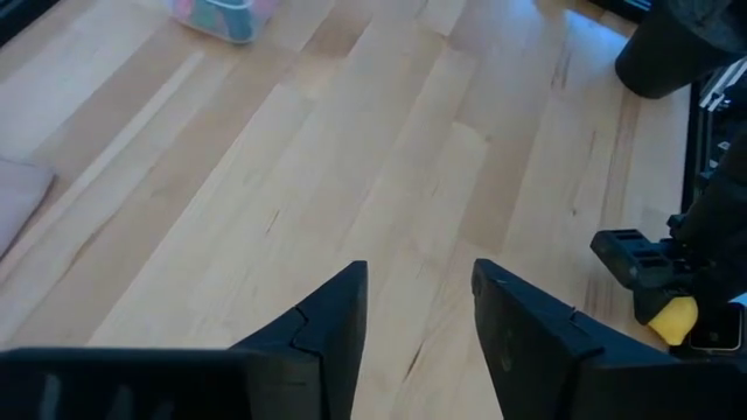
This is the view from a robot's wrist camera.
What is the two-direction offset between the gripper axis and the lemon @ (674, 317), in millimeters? Right 259 millimeters and down 149 millimeters.
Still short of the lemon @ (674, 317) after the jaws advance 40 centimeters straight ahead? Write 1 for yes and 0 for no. 0
